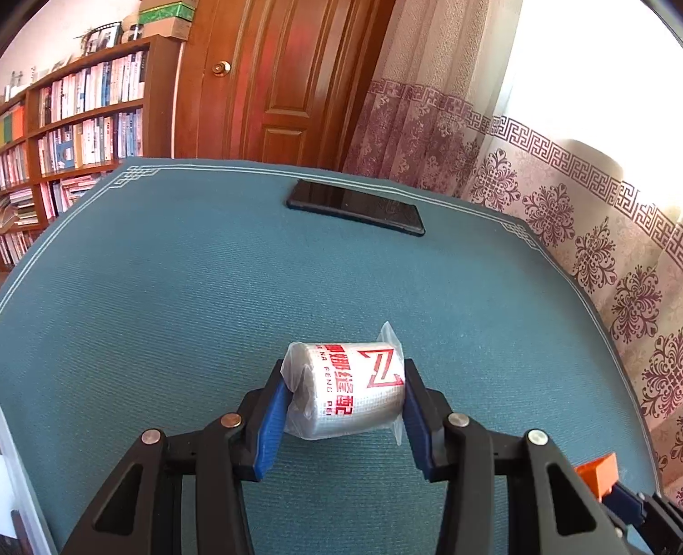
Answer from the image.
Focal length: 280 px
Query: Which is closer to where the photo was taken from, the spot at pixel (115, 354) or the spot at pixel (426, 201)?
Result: spot at pixel (115, 354)
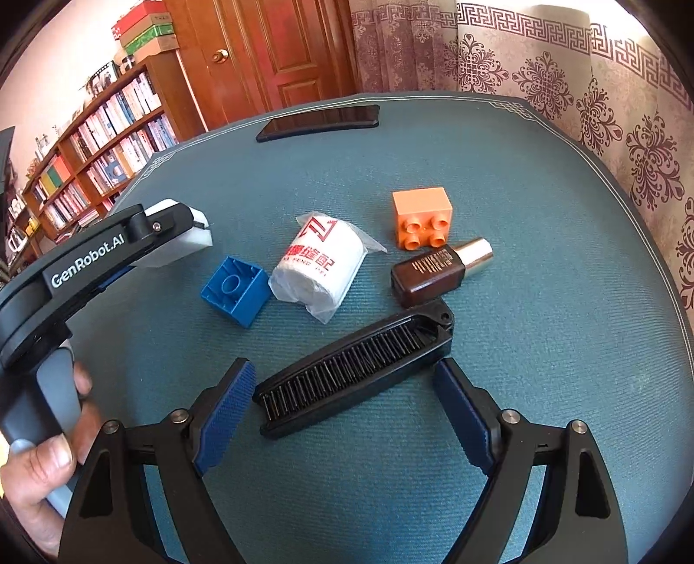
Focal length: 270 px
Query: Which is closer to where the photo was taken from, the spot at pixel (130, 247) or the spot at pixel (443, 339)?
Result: spot at pixel (130, 247)
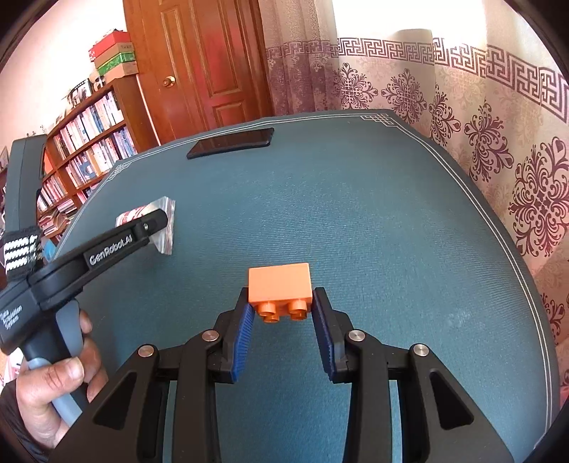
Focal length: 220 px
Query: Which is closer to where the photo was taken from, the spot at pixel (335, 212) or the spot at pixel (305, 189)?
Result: spot at pixel (335, 212)
